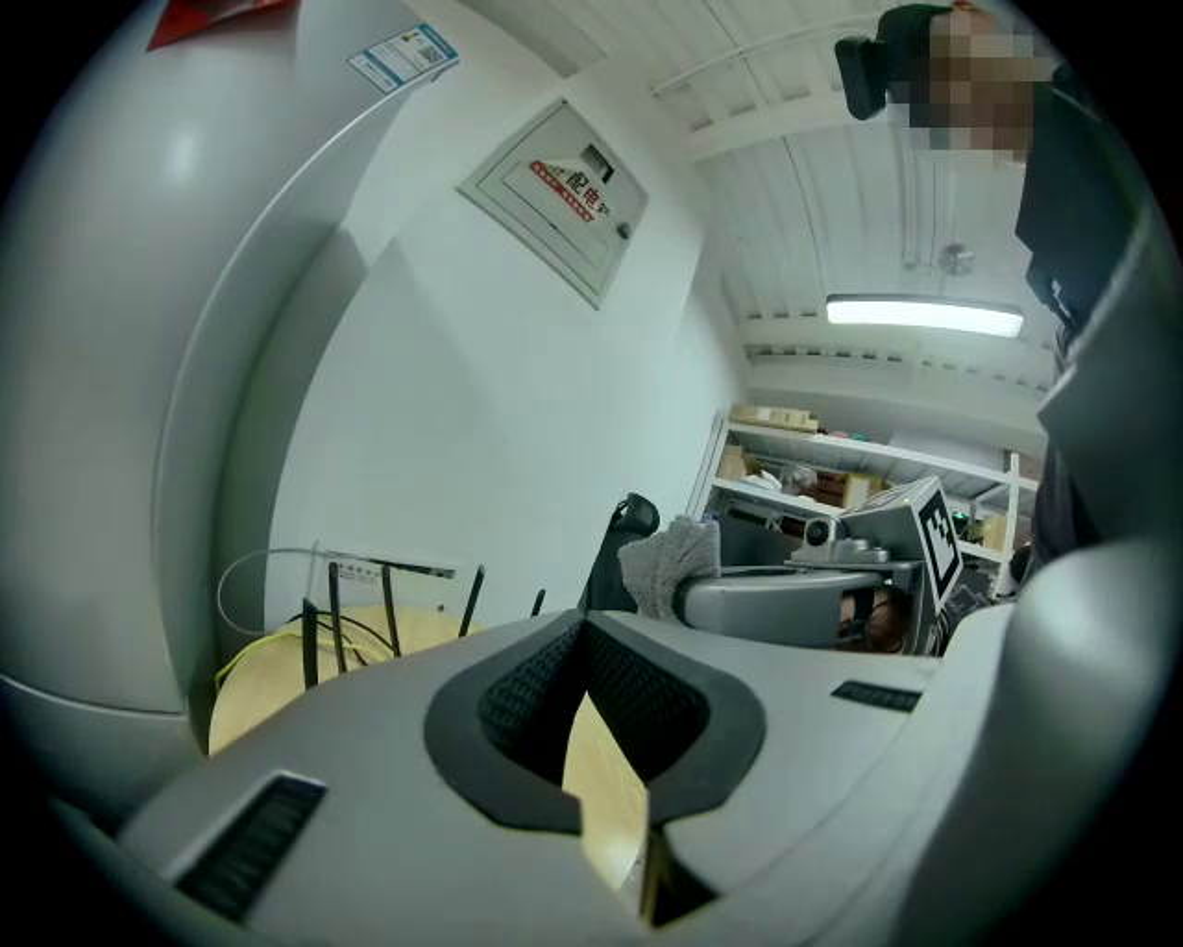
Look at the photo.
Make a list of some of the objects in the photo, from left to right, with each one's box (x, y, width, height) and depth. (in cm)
1. black office chair: [580, 494, 80, 120], 121.7 cm
2. white metal shelf: [712, 477, 131, 41], 158.6 cm
3. cardboard box: [717, 446, 30, 35], 192.6 cm
4. cardboard box: [730, 403, 89, 30], 158.7 cm
5. cardboard box: [806, 470, 41, 39], 197.9 cm

